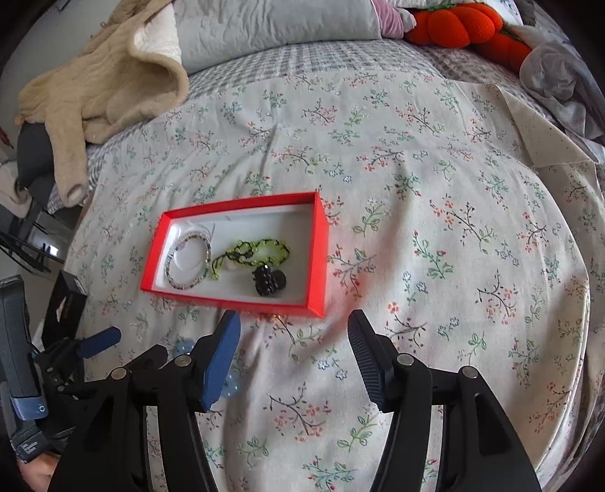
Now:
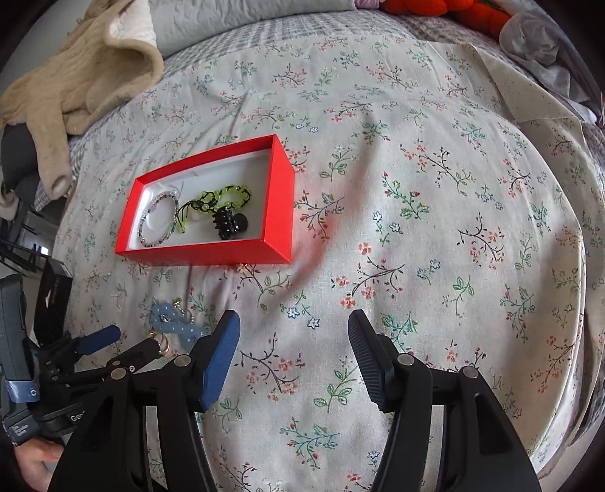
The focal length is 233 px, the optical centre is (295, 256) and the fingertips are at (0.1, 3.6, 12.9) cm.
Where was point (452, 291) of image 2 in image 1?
[467, 346]
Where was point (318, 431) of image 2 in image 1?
[338, 467]
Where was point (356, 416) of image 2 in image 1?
[373, 455]
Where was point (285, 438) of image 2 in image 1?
[306, 472]
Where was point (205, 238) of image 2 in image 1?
[241, 291]
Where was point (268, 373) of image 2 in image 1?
[296, 417]
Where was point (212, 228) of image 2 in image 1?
[249, 283]
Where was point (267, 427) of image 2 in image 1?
[291, 463]
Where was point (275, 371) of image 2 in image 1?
[302, 415]
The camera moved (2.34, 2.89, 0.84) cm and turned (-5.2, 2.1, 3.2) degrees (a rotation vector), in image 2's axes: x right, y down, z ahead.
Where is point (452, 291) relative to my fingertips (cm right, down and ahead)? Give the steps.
In image 1: (467, 346)
Lens distortion: too large to triangulate
Depth by eye: about 15.8 cm
Right of the camera: about 12.8 cm
Down from the camera: about 2.9 cm
From the fingertips = (right, down, depth) - fingertips = (12.8, 2.9, 15.8) - (0.1, 3.6, 12.9) = (12.7, -0.7, 2.9) cm
Between the fingers? no
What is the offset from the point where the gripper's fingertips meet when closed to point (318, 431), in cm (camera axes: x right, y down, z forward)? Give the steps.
In image 1: (338, 467)
Lens distortion: too large to triangulate
Depth by eye: about 14.4 cm
Right of the camera: about 1.7 cm
Down from the camera: about 13.8 cm
From the fingertips = (right, down, depth) - fingertips = (1.7, 13.8, 14.4) - (0.1, 3.6, 12.9) = (1.6, 10.2, 1.5) cm
Between the fingers? no
